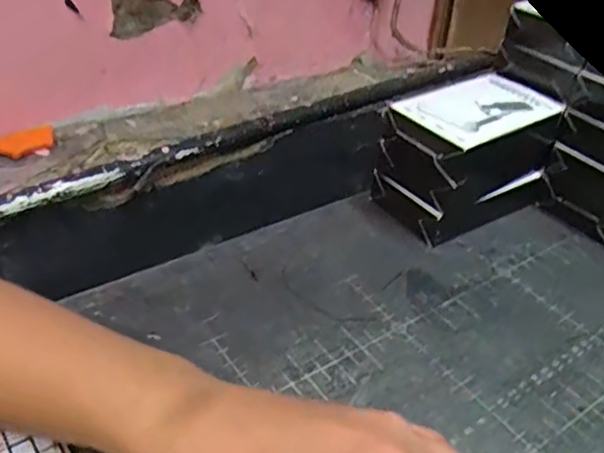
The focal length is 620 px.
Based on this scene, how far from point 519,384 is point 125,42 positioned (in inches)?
24.19

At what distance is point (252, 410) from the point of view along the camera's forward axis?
23.9cm

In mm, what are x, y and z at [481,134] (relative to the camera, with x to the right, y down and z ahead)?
(118, -61, 409)

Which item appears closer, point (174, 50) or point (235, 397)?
point (235, 397)

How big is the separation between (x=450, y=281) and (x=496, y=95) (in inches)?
5.80

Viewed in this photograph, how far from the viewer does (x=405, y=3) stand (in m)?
0.900

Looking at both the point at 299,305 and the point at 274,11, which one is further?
the point at 274,11

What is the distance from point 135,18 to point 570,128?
520mm

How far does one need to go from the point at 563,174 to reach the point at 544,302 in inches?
4.53

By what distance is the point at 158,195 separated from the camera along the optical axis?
29.39 inches

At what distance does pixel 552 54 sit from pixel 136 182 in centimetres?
45.5

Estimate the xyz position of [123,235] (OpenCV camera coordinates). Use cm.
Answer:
(-21.4, 1.1, 74.4)

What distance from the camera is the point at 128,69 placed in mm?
789

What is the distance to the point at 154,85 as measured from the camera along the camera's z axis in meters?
0.818

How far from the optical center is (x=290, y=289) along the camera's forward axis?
39.2cm

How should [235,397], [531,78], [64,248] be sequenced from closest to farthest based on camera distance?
[235,397], [531,78], [64,248]

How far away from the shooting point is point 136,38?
755mm

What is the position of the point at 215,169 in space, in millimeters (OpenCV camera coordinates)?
(-109, -72, 778)

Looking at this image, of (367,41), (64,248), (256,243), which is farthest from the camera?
(367,41)

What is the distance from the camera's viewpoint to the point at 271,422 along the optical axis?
0.234 m

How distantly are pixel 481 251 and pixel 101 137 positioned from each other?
0.504 m

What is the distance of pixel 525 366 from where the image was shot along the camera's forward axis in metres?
0.361

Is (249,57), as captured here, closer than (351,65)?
Yes
